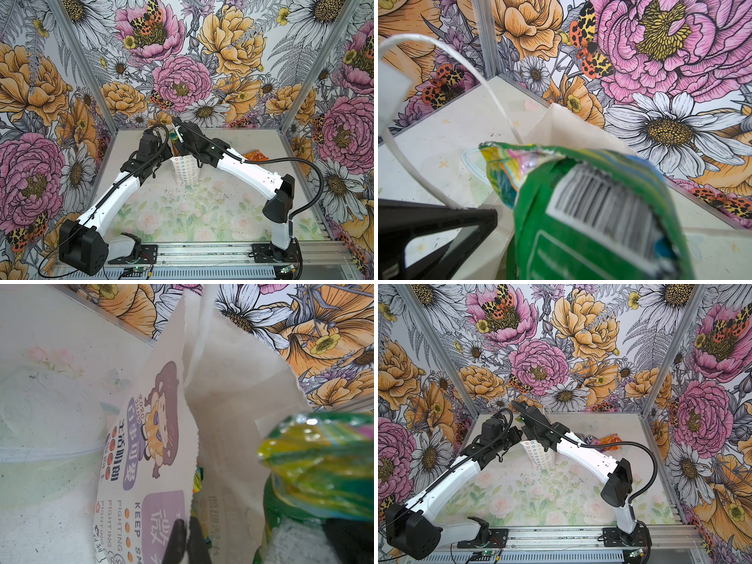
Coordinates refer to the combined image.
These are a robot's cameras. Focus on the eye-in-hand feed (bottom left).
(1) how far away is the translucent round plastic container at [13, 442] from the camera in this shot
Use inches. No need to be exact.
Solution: From where the picture was taken, the translucent round plastic container at [13, 442] is about 10 in away.
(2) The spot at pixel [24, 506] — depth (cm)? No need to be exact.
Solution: Along the camera's viewing axis, the spot at pixel [24, 506] is 24 cm out.
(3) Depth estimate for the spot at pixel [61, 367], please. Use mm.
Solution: Relative to the camera, the spot at pixel [61, 367] sits at a depth of 320 mm.
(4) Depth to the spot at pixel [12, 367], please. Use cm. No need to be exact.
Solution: From where the picture was taken, the spot at pixel [12, 367] is about 28 cm away.
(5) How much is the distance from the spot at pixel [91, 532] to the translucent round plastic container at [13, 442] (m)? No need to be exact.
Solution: A straight line from the spot at pixel [91, 532] to the translucent round plastic container at [13, 442] would be 0.16 m long.
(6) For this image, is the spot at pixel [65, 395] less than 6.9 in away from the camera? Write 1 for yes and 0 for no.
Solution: 0
